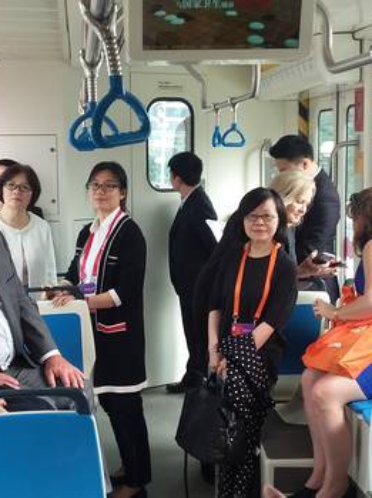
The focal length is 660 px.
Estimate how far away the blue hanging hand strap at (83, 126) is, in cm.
258.0
